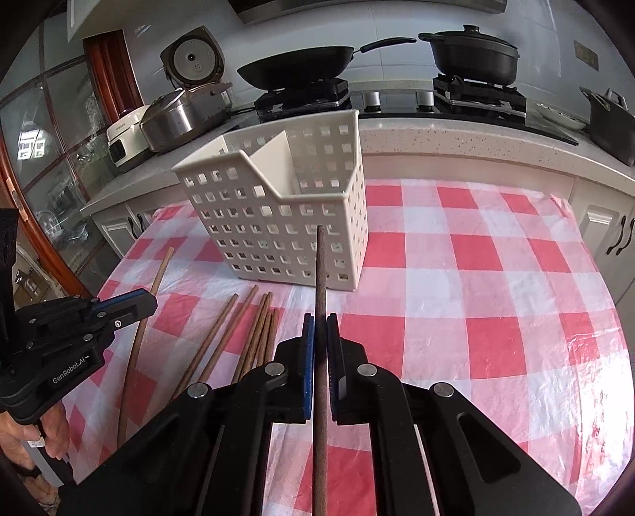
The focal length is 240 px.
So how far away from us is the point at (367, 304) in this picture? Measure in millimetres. Somewhere near 218 millimetres.
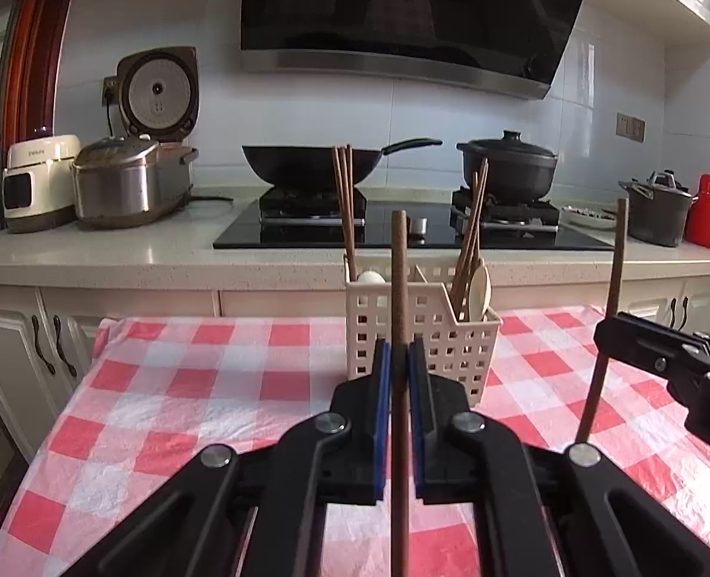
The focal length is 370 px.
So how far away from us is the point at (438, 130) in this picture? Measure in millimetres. Somewhere near 1028 millimetres.
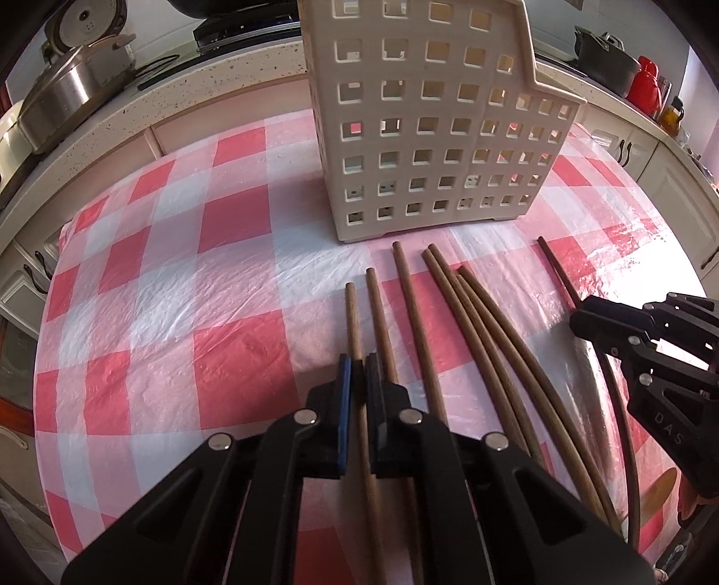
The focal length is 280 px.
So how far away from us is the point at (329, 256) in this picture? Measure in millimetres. Somewhere near 163 millimetres.
